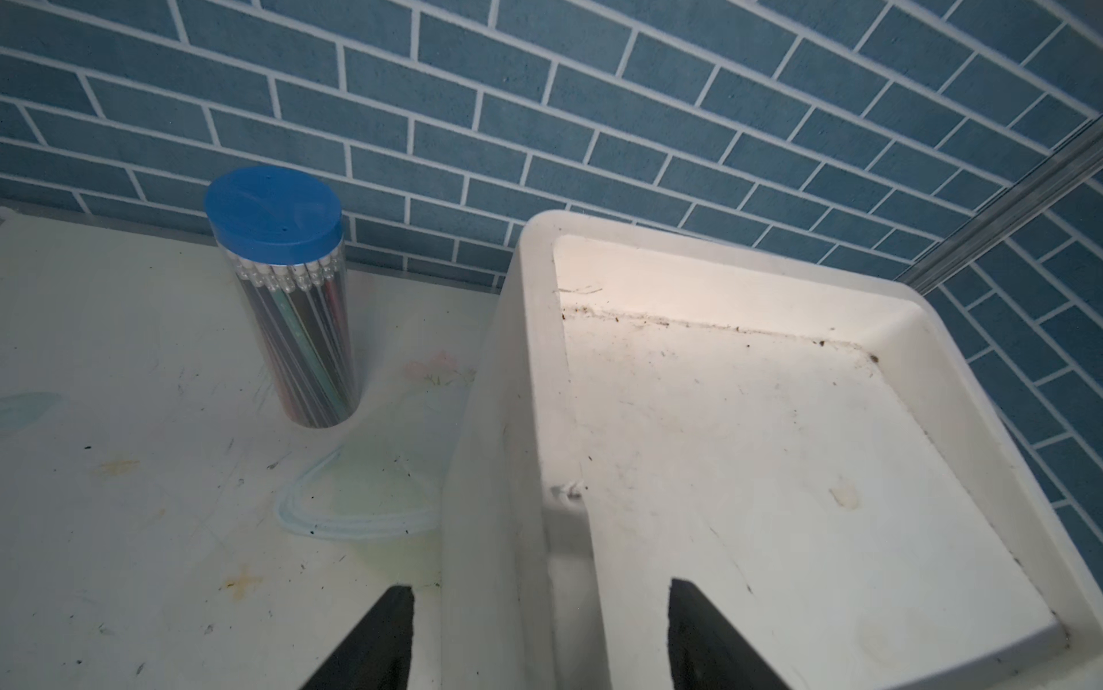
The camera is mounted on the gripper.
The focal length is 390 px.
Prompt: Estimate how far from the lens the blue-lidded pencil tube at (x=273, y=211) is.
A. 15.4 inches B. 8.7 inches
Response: B

